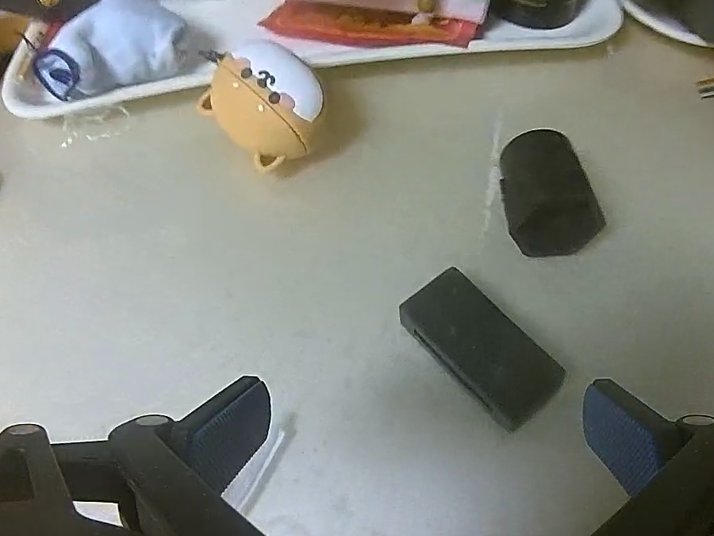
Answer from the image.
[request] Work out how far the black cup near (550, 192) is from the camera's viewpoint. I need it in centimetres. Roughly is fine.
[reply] 25 cm
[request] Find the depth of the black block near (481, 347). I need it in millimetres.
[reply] 230 mm
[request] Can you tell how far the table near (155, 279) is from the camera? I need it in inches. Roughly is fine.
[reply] 10 in
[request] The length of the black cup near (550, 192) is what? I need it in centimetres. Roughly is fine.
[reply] 6 cm
